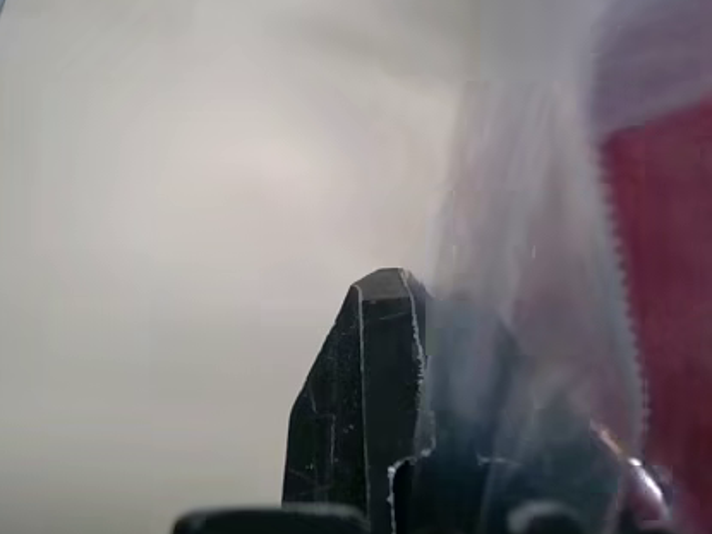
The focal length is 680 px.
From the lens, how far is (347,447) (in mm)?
66

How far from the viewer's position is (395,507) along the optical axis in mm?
62

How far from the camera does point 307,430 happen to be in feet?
0.236

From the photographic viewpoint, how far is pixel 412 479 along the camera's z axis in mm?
63

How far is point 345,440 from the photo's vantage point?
6.7cm

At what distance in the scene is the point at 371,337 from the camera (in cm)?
7.8

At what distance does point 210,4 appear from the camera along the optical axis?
184 millimetres

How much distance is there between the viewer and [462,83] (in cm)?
19.1

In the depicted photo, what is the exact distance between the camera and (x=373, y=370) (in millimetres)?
73
